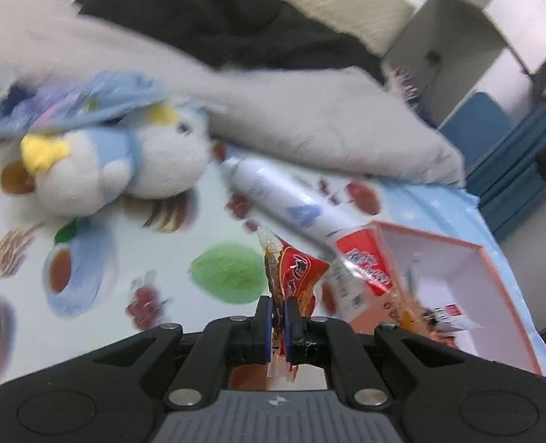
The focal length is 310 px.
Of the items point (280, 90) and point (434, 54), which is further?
point (434, 54)

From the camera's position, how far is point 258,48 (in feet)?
1.981

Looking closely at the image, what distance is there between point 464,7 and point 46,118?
7.194 ft

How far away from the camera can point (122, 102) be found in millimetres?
310

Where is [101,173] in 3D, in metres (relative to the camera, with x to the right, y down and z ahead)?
(-0.174, -0.050, 0.284)

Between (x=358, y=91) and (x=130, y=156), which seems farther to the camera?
(x=358, y=91)

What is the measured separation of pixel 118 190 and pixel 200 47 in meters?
0.385

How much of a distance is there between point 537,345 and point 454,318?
547 mm

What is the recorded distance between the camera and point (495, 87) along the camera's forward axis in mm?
1571

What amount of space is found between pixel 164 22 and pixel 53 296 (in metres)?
0.550

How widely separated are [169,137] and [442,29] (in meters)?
2.243

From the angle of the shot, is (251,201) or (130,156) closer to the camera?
(130,156)

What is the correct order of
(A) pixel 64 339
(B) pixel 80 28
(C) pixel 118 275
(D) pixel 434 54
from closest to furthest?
(A) pixel 64 339 < (C) pixel 118 275 < (B) pixel 80 28 < (D) pixel 434 54

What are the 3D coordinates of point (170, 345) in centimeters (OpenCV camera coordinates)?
(-3.0, 3.6, 8.3)

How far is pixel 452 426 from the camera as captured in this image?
4.3cm

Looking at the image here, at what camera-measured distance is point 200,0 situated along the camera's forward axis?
1.750 feet

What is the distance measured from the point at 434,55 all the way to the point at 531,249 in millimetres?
1645

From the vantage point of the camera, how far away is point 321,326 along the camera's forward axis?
106 mm

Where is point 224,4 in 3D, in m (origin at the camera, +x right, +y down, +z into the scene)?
(-0.116, -0.513, 0.608)

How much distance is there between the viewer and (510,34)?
123.1cm

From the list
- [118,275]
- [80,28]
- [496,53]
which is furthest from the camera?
[496,53]

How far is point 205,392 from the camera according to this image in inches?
2.35

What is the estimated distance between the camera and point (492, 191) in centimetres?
209.2
